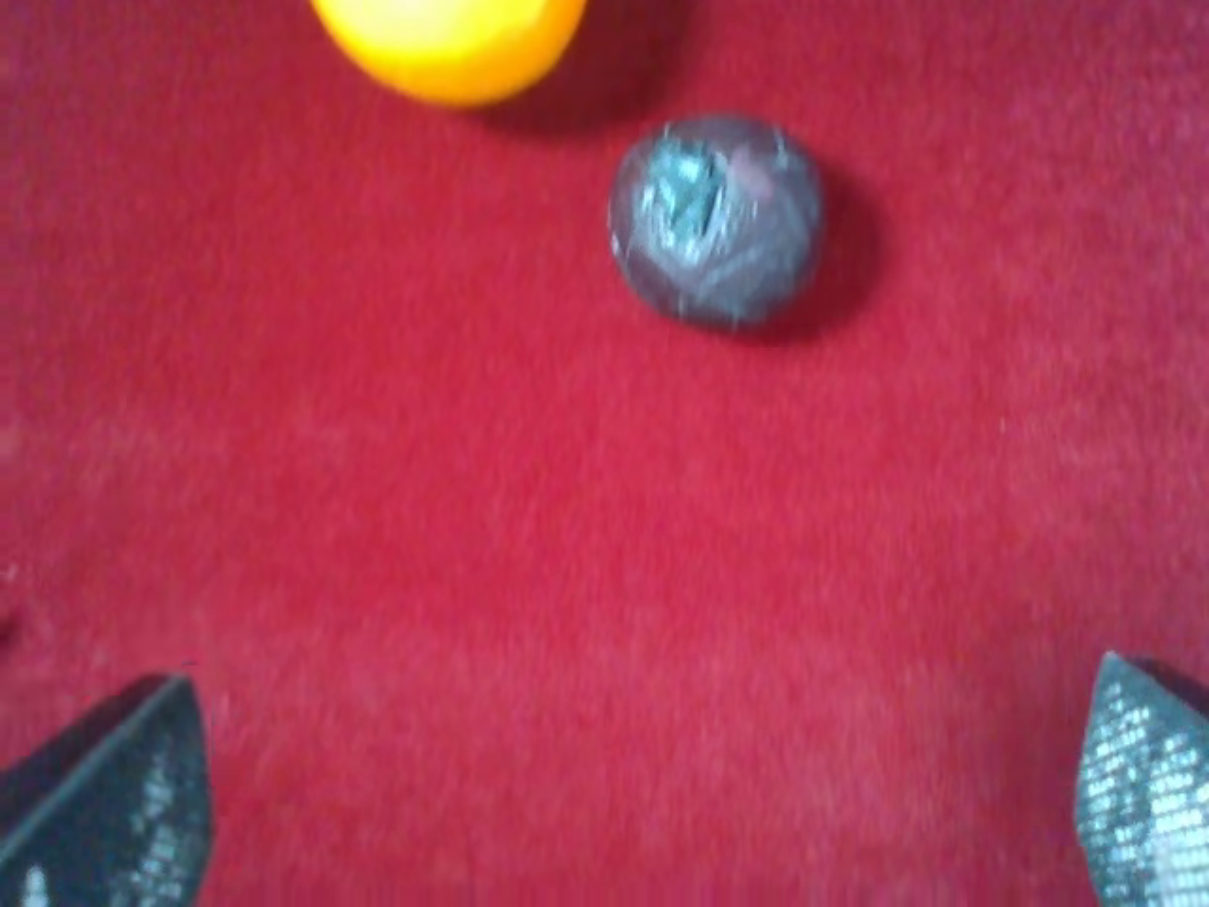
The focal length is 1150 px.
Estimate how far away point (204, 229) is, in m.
0.347
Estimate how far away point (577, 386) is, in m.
0.347
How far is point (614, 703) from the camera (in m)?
0.353
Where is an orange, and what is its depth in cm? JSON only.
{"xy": [442, 51], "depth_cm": 28.3}
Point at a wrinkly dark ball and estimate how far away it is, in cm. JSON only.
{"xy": [715, 203], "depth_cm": 29.0}
